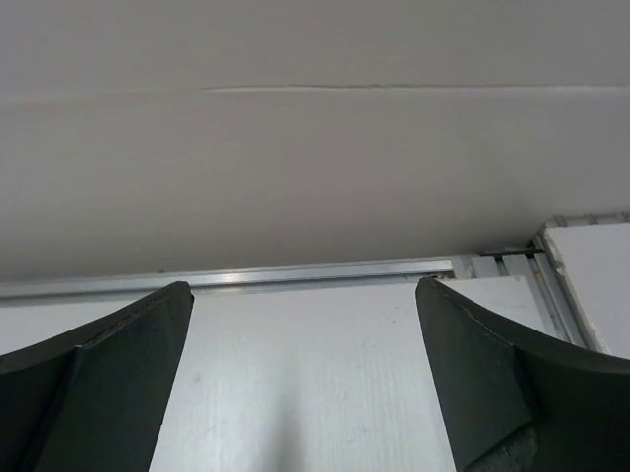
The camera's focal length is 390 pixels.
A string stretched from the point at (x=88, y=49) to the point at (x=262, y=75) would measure 9.3cm.
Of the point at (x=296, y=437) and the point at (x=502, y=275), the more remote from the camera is the point at (x=502, y=275).
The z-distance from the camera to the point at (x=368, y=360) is 28.8cm.
